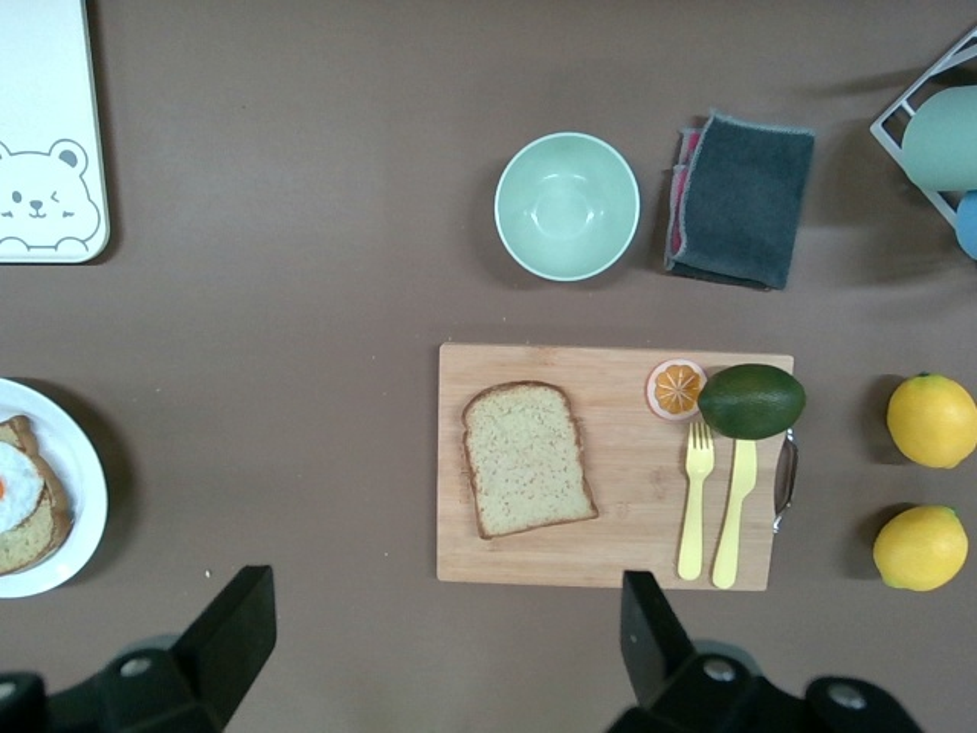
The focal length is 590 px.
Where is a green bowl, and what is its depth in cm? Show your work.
Location: (568, 206)
Endpoints: (515, 258), (618, 155)
Size in pixels = √((618 - 515)² + (258 - 155)²) = 146 px
True size ≈ 12.0 cm
Depth = focal length · true size / size in pixels = 590 · 12.0 / 146 = 48.5 cm
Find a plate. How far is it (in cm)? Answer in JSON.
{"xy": [66, 446], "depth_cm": 56.1}
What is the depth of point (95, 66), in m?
0.531
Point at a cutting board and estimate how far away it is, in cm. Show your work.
Location: (632, 449)
Endpoints: (610, 587), (616, 349)
Size in pixels = √((616 - 610)² + (587 - 349)²) = 238 px
True size ≈ 23.9 cm
Depth = focal length · true size / size in pixels = 590 · 23.9 / 238 = 59.2 cm
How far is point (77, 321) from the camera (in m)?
0.568
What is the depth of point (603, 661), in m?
0.612
